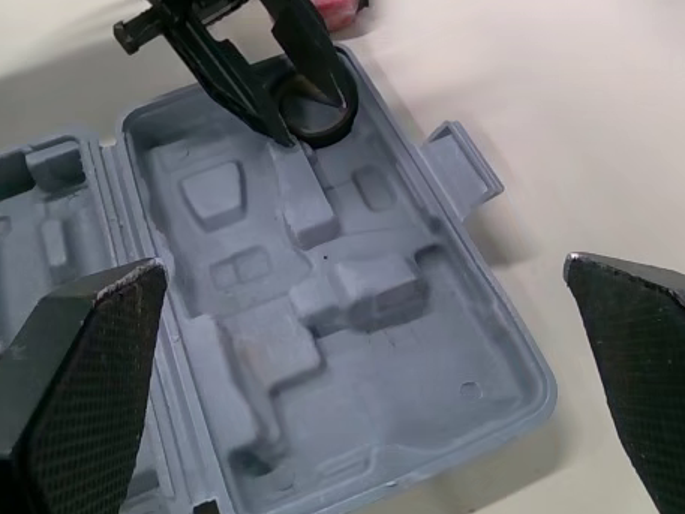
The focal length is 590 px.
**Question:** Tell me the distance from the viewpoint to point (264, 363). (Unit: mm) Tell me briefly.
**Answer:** The scene depth at point (264, 363) is 232 millimeters.

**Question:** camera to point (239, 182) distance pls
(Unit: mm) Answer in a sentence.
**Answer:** Seen from the camera, point (239, 182) lies at a depth of 275 millimeters.

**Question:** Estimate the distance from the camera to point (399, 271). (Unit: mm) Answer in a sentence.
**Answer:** Seen from the camera, point (399, 271) lies at a depth of 239 millimeters.

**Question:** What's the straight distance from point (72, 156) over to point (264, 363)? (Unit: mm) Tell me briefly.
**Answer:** The estimated distance from point (264, 363) to point (72, 156) is 131 millimeters.

